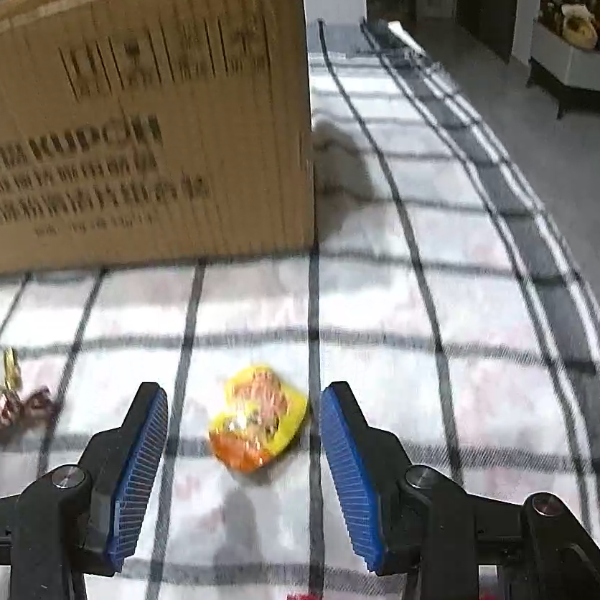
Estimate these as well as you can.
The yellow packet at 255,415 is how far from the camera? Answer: The camera is 0.163m from the yellow packet at 255,415.
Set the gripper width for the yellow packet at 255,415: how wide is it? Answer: I'd put it at 0.032m.
